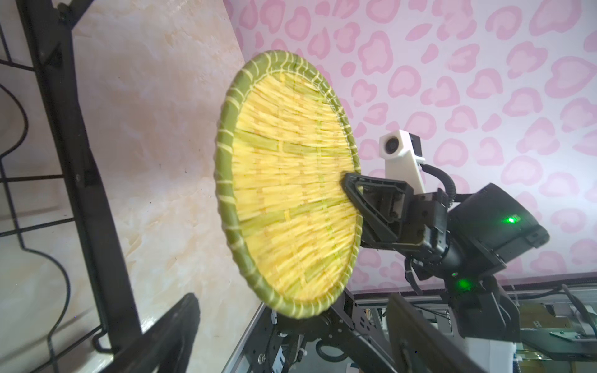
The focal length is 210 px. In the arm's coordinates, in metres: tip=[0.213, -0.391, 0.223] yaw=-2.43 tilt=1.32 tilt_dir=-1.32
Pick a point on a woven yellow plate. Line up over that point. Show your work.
Woven yellow plate: at (287, 148)
Going straight down, the gripper lands at: (75, 321)
Error right in the image ≈ 0.007 m
Error up in the image ≈ 0.098 m
Image right, in the arm's axes = (cos(yaw), sin(yaw)) = (cos(-2.43), sin(-2.43)) = (-0.757, -0.653)
Image up, in the arm's axes = (-sin(yaw), cos(yaw)) = (0.653, -0.757)
Move = error right × image right + error up × image up = 0.007 × (-0.757, -0.653) + 0.098 × (0.653, -0.757) = (0.059, -0.079) m
Goal = tip + move = (0.213, -0.391) + (0.059, -0.079) = (0.272, -0.470) m
Distance to move = √(0.059² + (-0.079)²) = 0.099 m
Lined up to begin with (within 0.02 m)? 0.099 ≥ 0.02, so no
